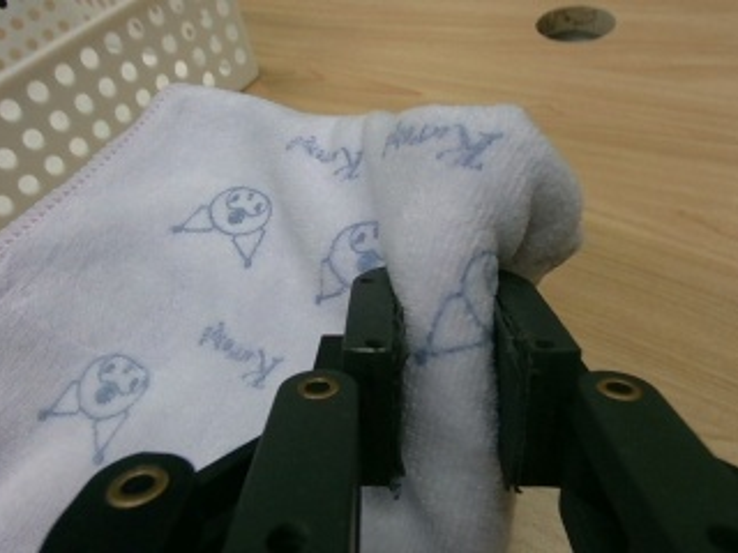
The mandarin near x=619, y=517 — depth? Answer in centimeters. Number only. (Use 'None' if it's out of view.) None
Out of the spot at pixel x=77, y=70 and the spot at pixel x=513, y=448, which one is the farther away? spot at pixel x=77, y=70
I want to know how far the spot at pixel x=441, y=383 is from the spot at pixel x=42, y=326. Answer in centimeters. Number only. 9.3
